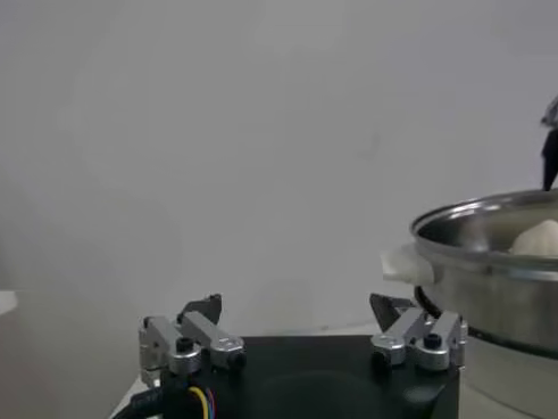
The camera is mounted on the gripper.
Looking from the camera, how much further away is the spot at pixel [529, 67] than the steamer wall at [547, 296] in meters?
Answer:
0.352 meters.
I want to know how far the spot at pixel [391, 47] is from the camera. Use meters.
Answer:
0.607 meters.
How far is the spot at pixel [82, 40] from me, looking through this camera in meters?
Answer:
0.628 meters.
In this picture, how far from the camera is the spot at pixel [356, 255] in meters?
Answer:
0.664 meters.
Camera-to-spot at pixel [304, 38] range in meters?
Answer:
0.611 meters.
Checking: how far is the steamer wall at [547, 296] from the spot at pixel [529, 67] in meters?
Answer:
0.507 meters.
